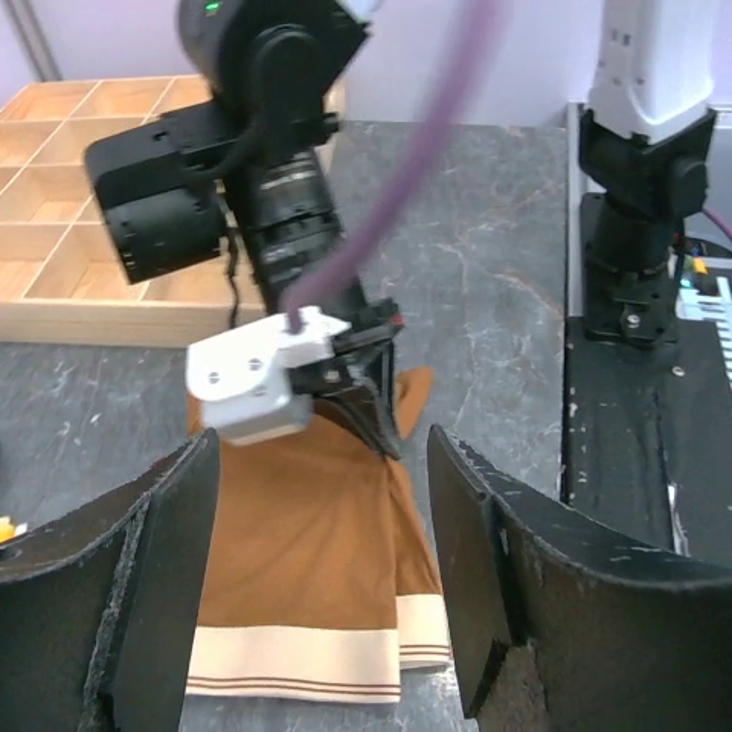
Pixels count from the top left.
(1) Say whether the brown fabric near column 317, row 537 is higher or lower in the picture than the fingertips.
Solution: lower
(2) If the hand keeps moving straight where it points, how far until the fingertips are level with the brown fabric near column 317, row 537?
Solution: 3.1 inches
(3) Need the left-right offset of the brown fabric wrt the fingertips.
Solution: 0.2 inches to the left
